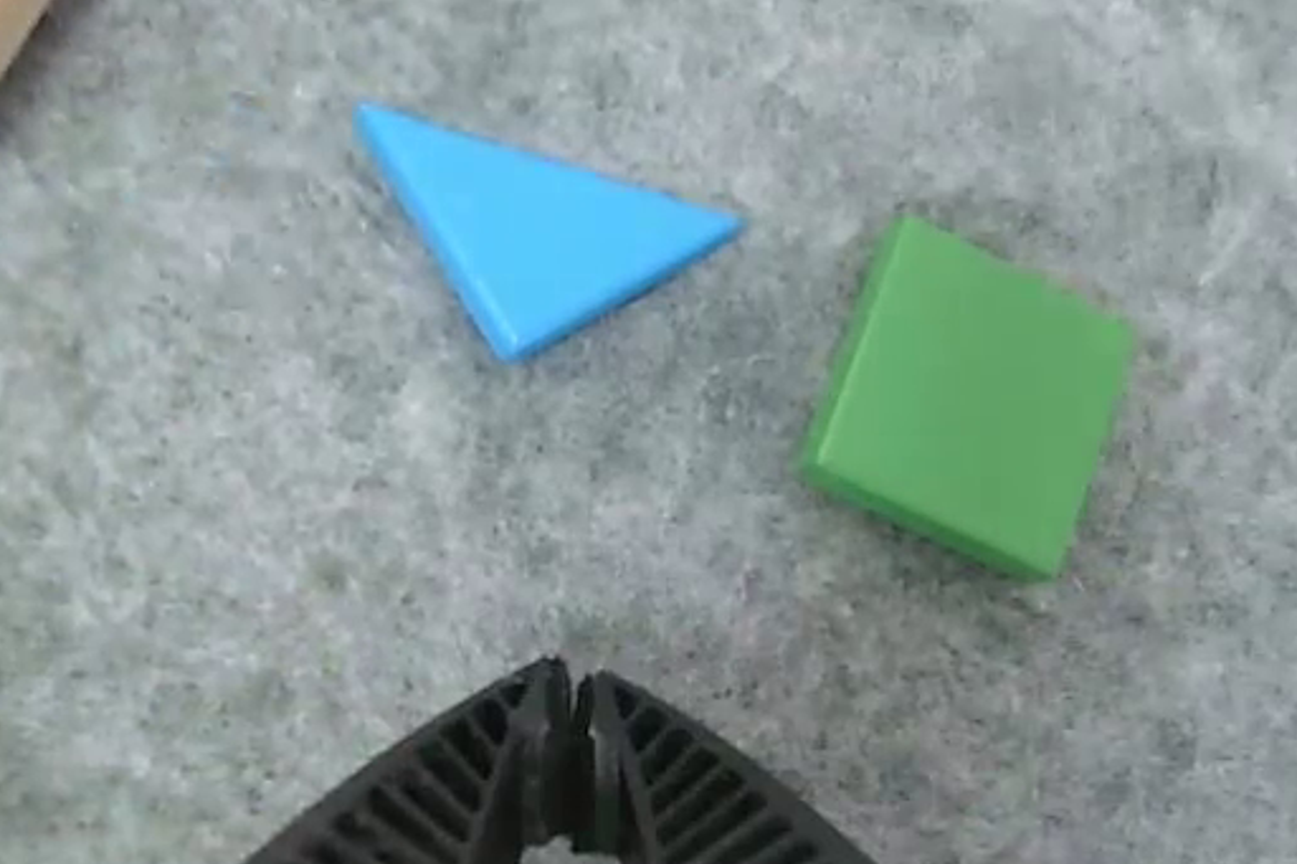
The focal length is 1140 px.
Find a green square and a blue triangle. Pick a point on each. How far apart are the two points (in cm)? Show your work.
Green square: at (966, 416), depth ≈ 14.2 cm
Blue triangle: at (543, 244), depth ≈ 13.6 cm
Gap across the image ≈ 5.6 cm
Depth gap = 14.2 - 13.6 = 0.6 cm
Distance = sqrt(gap across the image^2 + depth gap^2) = sqrt(5.6^2 + 0.6^2) = 5.6 cm
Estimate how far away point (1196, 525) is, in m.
0.158
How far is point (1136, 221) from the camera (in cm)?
16.2
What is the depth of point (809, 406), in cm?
14.9
